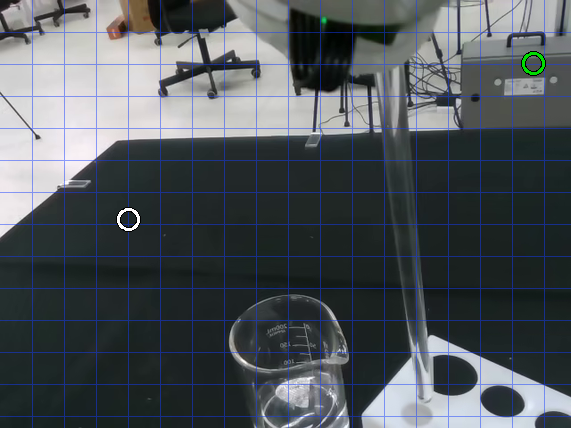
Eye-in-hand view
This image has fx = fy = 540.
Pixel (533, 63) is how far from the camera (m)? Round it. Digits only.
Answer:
1.9
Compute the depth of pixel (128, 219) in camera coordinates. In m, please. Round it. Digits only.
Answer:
0.7
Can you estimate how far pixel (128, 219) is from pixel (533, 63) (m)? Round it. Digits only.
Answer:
1.7
